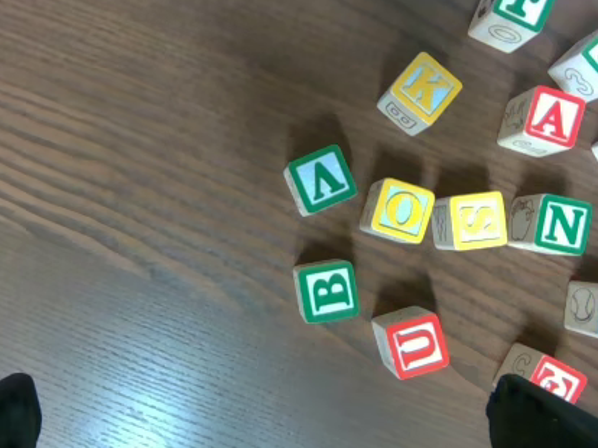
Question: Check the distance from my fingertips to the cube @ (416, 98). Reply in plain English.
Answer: It's 21.3 centimeters.

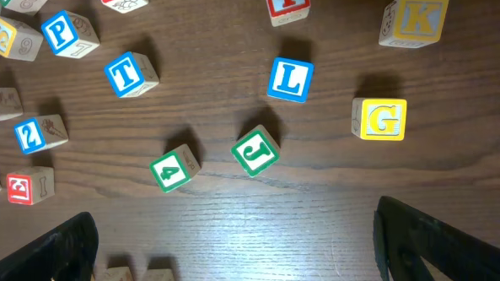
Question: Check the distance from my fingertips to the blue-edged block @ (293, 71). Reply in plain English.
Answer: It's 14.5 centimeters.

